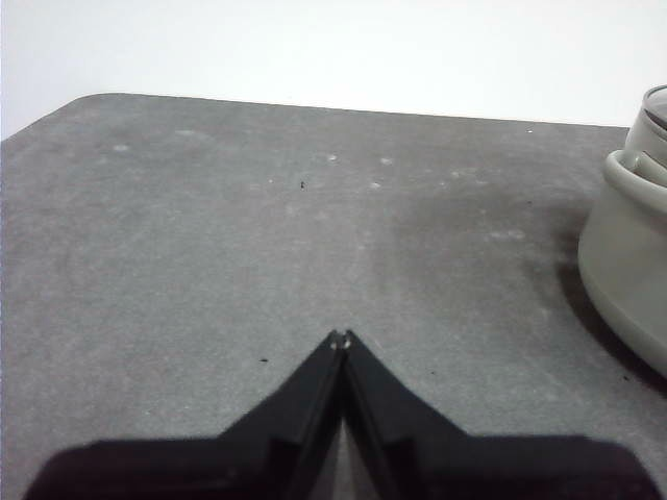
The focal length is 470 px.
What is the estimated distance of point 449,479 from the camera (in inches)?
2.04

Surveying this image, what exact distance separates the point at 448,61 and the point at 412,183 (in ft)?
0.934

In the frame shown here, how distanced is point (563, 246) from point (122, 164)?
0.444 meters

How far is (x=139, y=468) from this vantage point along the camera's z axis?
0.053m

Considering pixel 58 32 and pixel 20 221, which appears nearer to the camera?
pixel 20 221

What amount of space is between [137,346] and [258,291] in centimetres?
8.7

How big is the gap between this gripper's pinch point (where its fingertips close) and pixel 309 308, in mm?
193

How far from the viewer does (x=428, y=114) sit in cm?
73.3

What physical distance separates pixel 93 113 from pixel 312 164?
1.082 ft

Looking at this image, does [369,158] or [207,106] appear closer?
[369,158]

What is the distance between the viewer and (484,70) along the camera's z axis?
2.296 feet

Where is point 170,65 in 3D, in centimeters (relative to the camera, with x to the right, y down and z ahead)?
(-24.9, -27.1, 69.5)

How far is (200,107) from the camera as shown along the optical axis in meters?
0.685

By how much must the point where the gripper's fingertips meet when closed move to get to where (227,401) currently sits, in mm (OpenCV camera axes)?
(-61, 55, 123)

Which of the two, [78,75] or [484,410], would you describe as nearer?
[484,410]

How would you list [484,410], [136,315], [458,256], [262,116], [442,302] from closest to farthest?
[484,410] → [136,315] → [442,302] → [458,256] → [262,116]

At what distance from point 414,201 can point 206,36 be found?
16.43 inches

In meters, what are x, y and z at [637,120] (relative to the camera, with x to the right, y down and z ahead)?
(0.182, -0.080, 0.292)

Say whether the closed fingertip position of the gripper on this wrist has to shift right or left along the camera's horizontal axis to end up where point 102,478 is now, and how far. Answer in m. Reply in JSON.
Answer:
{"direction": "left", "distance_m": 0.026}

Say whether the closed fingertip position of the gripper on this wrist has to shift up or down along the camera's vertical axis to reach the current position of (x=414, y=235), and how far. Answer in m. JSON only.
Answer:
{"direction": "up", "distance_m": 0.040}

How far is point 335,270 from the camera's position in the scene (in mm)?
365

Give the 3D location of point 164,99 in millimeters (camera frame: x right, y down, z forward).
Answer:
(-264, -226, 710)

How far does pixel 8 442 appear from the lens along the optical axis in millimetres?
228

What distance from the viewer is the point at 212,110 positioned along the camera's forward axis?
679 millimetres

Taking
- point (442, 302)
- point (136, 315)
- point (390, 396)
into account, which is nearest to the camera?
point (390, 396)

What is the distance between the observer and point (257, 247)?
385mm

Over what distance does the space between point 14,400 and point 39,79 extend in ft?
2.070
